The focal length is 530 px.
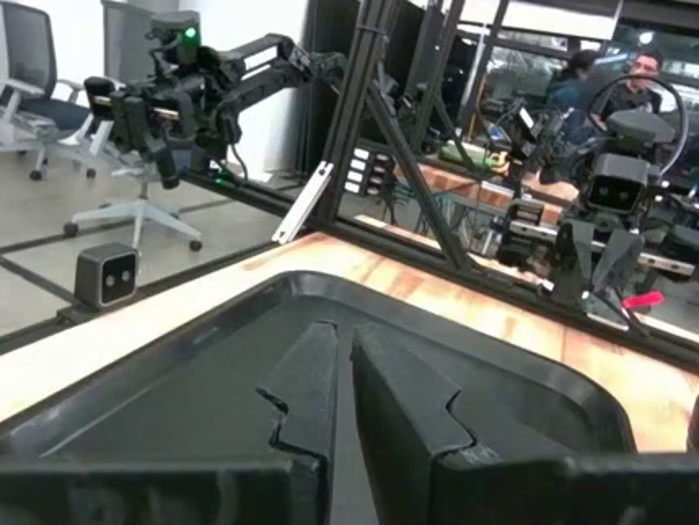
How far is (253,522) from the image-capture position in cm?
3.5

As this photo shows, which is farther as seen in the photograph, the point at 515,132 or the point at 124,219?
the point at 124,219

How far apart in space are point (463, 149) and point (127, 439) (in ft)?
6.30

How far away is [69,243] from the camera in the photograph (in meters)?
2.71

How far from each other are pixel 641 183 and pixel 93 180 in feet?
12.65

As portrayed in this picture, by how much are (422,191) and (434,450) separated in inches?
28.76

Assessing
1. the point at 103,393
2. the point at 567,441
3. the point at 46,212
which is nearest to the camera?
the point at 103,393

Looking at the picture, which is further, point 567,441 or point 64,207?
point 64,207

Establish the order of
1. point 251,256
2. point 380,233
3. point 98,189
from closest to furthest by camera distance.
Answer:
point 251,256 → point 380,233 → point 98,189

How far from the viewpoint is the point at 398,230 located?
0.93 m

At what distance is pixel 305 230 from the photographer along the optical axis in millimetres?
837

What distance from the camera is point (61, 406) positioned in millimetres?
313

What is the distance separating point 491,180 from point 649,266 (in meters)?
1.42

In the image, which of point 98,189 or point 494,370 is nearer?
point 494,370

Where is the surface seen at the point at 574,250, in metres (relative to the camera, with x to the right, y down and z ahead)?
(0.222, -0.012, 0.545)

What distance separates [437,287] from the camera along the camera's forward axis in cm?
73.5

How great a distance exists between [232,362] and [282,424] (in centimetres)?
39.1

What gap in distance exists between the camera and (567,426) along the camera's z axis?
1.572 feet

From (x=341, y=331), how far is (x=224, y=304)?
0.12 m

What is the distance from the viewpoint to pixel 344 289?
610mm

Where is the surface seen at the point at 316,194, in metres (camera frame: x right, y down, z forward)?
(-0.051, -0.104, 0.814)

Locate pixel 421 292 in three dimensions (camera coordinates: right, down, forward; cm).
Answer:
(9.2, 3.9, 70.6)

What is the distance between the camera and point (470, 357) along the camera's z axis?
21.92 inches
